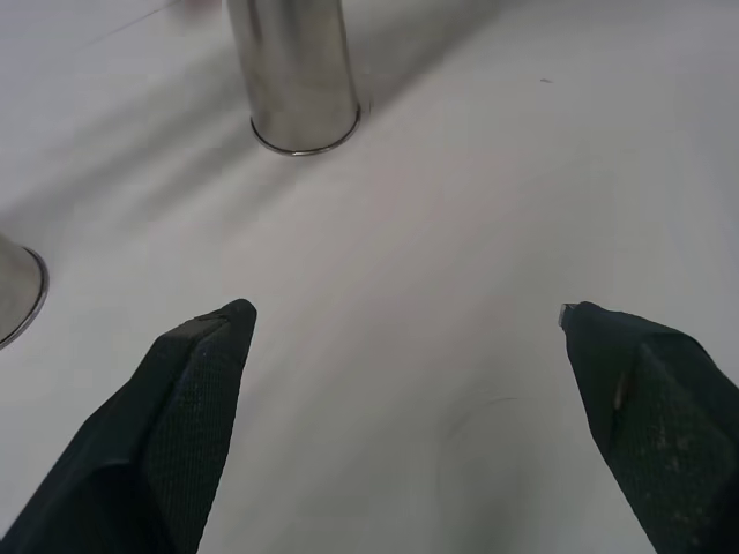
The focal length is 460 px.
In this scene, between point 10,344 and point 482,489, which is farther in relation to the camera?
point 10,344

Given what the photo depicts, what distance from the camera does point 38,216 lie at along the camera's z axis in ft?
0.733

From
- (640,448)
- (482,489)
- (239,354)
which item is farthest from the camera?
(482,489)

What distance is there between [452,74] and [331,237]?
0.424ft

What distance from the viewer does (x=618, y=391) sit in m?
0.077

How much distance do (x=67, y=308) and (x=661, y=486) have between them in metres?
0.220

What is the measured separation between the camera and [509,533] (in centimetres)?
13.7

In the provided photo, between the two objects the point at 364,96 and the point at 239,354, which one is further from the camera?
the point at 364,96

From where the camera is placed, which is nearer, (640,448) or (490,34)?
(640,448)

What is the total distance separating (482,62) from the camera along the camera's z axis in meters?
0.265

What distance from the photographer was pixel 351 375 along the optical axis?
17.2 centimetres

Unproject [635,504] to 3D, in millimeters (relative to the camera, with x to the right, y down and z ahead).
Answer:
(43, 37, 73)

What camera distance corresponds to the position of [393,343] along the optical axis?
7.04 inches

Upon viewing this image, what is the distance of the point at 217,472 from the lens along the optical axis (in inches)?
3.06

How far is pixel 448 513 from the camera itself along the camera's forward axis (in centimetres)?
14.7

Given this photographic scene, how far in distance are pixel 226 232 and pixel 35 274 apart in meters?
0.085

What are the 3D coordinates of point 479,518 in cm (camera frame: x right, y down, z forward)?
(3.5, 7.6, 14.3)

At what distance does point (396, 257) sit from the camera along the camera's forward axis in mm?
201

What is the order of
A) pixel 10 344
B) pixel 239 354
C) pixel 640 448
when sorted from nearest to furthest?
1. pixel 640 448
2. pixel 239 354
3. pixel 10 344

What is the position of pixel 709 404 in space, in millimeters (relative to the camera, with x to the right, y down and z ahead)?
(46, 17, 60)

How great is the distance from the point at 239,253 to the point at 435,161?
0.107 metres

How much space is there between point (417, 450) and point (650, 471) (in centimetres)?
9.8

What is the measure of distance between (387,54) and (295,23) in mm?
100
